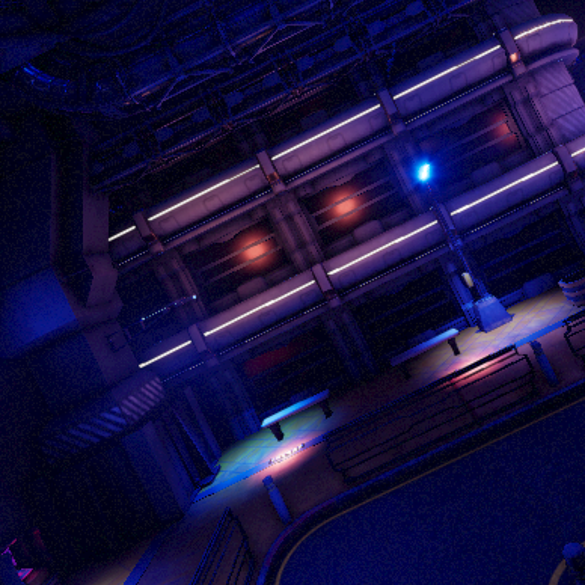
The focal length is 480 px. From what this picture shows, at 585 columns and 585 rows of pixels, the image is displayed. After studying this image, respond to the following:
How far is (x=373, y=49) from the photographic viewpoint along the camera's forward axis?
46.4 feet

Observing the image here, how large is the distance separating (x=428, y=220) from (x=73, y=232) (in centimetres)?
1181

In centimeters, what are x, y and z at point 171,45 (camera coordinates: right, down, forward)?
(-279, -579, 1103)

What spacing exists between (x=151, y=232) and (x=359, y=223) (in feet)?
25.5

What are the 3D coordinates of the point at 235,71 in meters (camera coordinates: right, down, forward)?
(-2.10, -8.49, 17.89)

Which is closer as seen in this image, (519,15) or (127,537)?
(127,537)

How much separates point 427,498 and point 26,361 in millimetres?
14075

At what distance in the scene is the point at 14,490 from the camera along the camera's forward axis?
15220mm

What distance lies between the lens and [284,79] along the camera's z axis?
1486 cm

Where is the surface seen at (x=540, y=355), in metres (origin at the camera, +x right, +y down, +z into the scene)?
(5.64, 1.38, 10.58)

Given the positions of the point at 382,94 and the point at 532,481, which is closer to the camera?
the point at 532,481

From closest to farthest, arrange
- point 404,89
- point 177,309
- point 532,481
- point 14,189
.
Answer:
point 532,481, point 14,189, point 404,89, point 177,309

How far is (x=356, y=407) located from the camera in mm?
16114

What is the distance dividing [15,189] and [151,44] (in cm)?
693

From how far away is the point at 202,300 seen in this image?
19.3 metres

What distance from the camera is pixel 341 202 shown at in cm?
1839

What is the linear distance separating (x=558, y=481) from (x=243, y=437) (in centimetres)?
1313

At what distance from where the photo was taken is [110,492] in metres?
15.3

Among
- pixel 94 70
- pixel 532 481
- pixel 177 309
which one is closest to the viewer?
pixel 532 481

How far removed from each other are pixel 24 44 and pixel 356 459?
39.2 feet

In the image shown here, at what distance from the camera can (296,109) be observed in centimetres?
1826

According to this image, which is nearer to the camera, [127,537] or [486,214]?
[127,537]

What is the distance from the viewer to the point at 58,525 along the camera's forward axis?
51.0 feet
